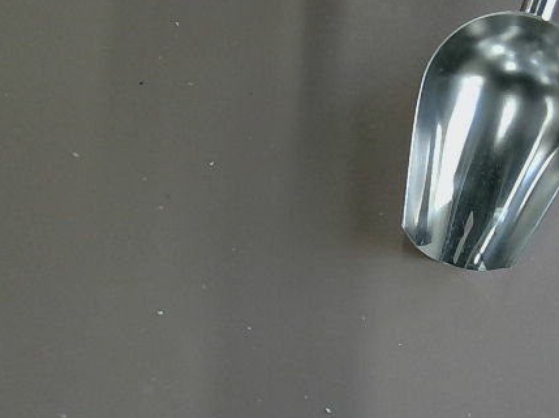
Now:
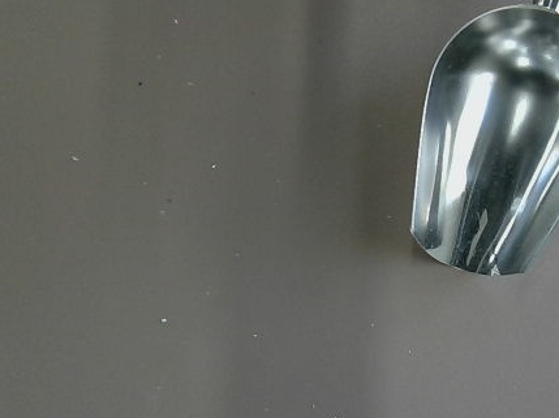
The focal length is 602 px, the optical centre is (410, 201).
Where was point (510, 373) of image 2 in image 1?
[496, 365]
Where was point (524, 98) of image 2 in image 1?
[511, 101]
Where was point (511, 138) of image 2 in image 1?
[498, 139]
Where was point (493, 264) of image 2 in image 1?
[480, 260]
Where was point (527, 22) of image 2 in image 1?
[514, 29]
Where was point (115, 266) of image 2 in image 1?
[113, 260]
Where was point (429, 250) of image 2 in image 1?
[419, 246]
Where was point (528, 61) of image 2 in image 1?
[515, 66]
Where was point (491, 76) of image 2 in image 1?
[480, 79]
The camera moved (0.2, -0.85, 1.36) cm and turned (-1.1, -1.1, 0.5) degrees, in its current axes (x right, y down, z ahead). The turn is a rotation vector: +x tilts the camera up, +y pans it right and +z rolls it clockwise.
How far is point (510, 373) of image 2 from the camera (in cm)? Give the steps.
In image 1: (496, 365)
Lens distortion: small
Corrected for the turn = (496, 365) rotated by (1.1, 1.1, -0.5) degrees = (509, 352)
Disparity in y = 352 - 373 = -21 px
Pixels from centre = 352 - 201 = 151 px
Depth = (focal length × move down - pixels from centre × move ahead) / disparity = (602 × (-0.85) - 151 × 1.36) / (-21) = (-511.7 - 205.36) / (-21) = -717.06 / (-21) = 34.1 cm
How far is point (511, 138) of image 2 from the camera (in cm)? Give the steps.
In image 1: (498, 139)
Lens distortion: small
Corrected for the turn = (498, 139) rotated by (1.1, 1.1, -0.5) degrees = (509, 126)
Disparity in y = 126 - 138 = -12 px
Pixels from centre = 126 - 201 = -75 px
Depth = (focal length × move down - pixels from centre × move ahead) / disparity = (602 × (-0.85) - (-75) × 1.36) / (-12) = (-511.7 - (-102)) / (-12) = -409.7 / (-12) = 34.1 cm
